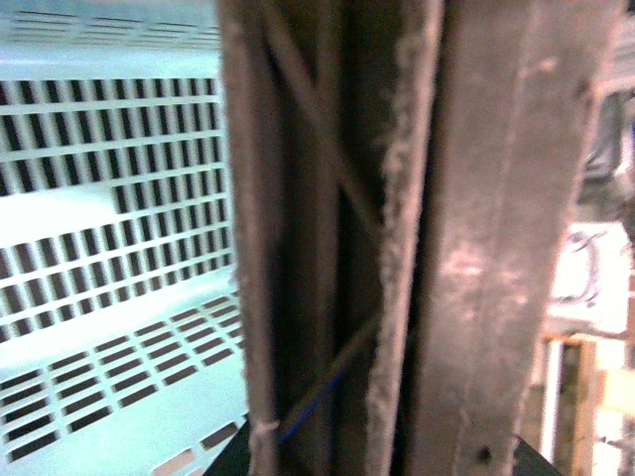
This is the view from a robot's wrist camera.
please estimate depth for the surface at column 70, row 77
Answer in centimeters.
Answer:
I'd estimate 24.1 cm.
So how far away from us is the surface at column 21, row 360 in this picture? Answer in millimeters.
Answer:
275 mm.
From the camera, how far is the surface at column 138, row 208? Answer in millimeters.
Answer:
That's 296 mm.
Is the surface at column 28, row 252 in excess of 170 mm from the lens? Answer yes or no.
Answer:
yes
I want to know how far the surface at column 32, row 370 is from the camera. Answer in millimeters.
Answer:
Estimated at 281 mm.
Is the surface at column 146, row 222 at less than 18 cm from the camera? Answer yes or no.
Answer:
no
